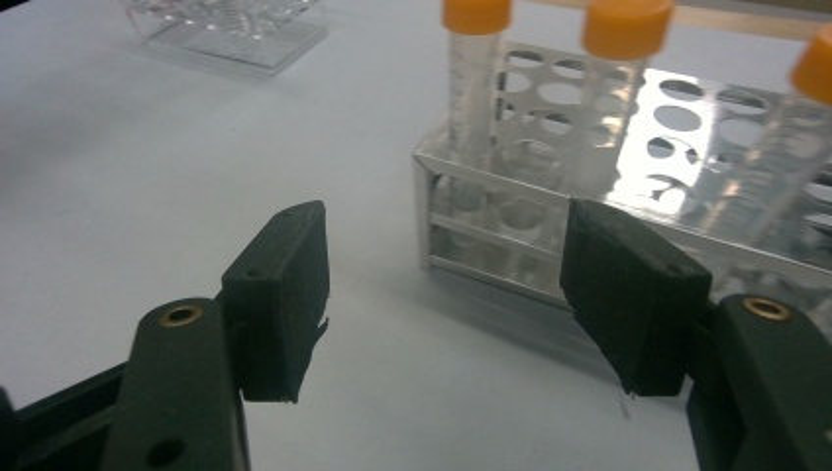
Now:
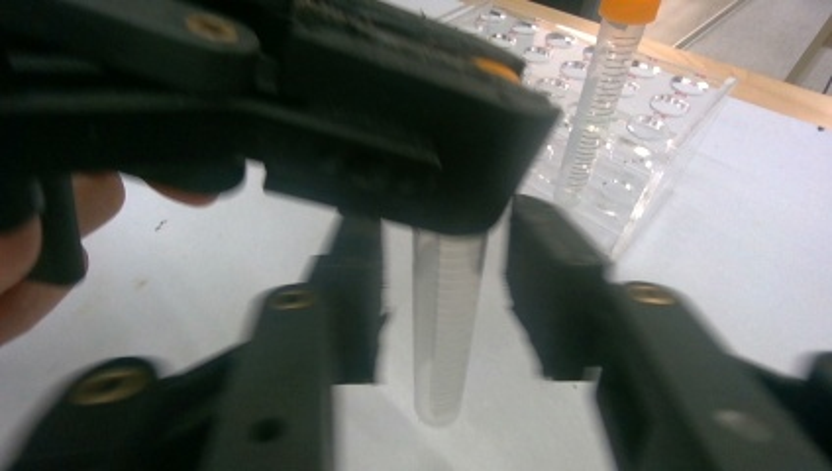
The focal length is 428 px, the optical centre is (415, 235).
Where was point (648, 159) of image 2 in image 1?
out of view
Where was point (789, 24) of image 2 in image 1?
out of view
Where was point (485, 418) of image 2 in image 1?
[175, 152]
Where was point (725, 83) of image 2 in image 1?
out of view
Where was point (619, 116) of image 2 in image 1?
out of view
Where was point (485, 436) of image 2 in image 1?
[173, 158]
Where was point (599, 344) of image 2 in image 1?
on the gripper
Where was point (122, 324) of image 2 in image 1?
out of view
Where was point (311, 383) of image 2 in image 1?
on the gripper
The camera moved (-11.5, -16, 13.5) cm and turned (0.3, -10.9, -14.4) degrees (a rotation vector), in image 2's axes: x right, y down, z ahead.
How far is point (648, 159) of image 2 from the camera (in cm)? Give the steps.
Same point in image 1: out of view, so can't triangulate
Estimated depth ≈ 17.8 cm
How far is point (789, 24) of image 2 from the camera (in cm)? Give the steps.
Same point in image 1: out of view, so can't triangulate
Estimated depth ≈ 196.8 cm
